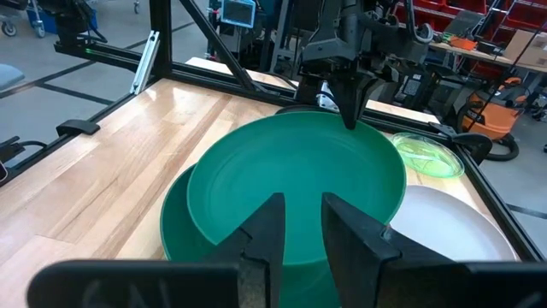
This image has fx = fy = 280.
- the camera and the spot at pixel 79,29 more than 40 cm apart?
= Yes
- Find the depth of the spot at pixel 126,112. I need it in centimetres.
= 53.2
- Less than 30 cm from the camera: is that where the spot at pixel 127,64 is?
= No
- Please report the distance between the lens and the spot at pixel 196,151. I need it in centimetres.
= 47.2
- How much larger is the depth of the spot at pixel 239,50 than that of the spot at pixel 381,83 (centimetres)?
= 241.0
